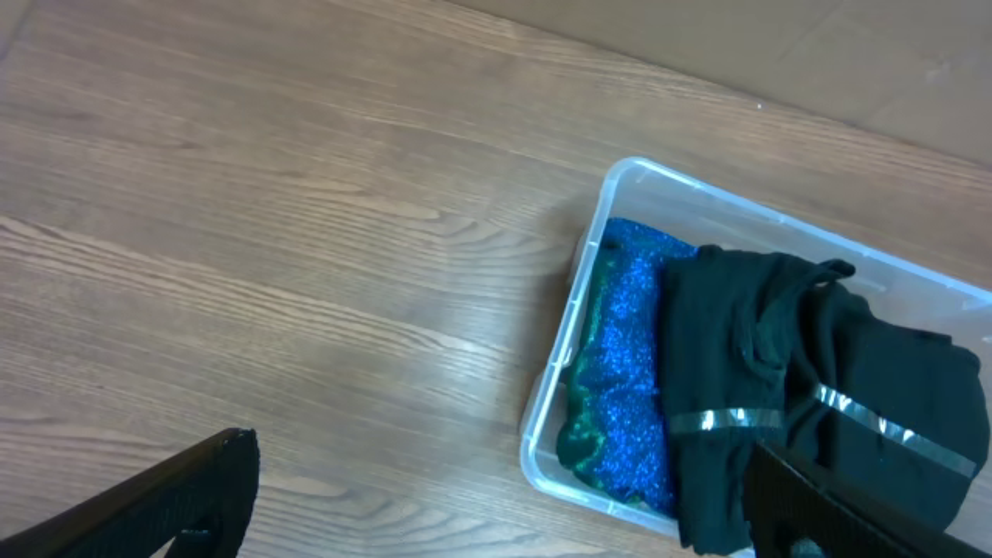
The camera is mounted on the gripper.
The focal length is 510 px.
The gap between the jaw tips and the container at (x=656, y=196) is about sixteen inches.
